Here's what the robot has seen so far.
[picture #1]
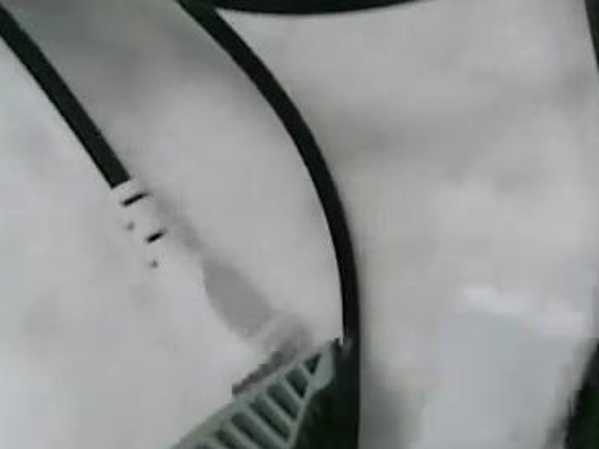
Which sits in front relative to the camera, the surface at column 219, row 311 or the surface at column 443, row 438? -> surface at column 443, row 438
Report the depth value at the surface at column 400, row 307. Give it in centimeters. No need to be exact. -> 13
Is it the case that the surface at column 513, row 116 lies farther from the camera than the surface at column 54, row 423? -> Nope.
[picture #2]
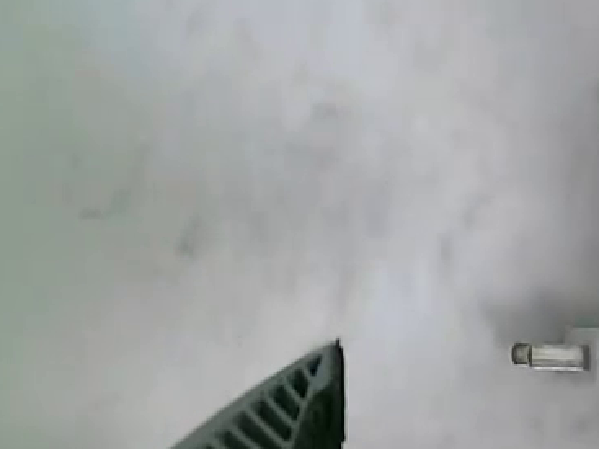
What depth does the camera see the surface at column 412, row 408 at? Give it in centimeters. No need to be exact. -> 19
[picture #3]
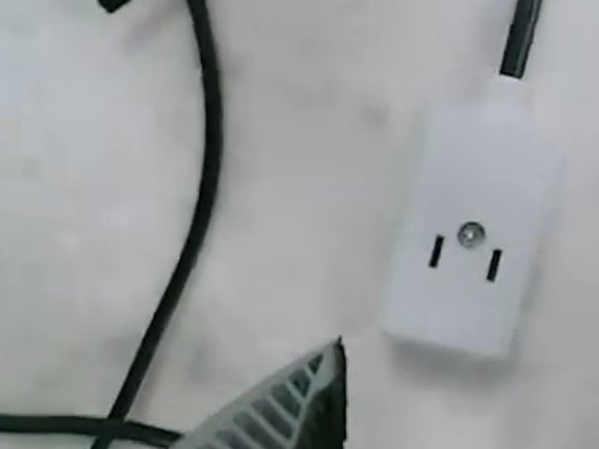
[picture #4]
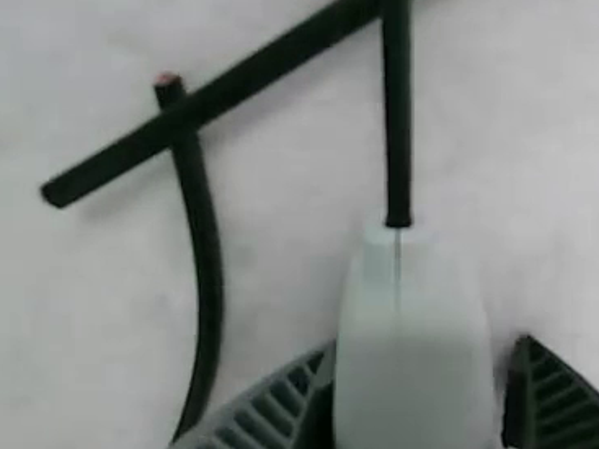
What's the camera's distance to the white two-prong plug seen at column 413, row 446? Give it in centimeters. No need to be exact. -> 10
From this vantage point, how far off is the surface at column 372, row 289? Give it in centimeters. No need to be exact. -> 10
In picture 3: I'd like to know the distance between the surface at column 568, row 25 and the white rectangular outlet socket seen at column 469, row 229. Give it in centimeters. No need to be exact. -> 5
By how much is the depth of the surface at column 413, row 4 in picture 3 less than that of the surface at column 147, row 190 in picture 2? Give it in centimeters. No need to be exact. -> 5
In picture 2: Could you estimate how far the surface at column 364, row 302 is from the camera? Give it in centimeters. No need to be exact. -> 19
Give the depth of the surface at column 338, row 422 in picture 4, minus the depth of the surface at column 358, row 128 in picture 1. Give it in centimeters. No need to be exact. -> -2
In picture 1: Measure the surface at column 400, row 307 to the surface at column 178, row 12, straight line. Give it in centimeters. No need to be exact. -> 6
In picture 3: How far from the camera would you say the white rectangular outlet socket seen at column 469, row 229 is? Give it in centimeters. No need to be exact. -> 16
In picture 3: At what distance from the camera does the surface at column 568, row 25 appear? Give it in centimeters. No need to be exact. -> 15
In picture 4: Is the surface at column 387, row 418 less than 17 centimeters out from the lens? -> Yep.
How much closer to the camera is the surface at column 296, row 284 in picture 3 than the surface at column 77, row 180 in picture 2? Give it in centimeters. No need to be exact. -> 3
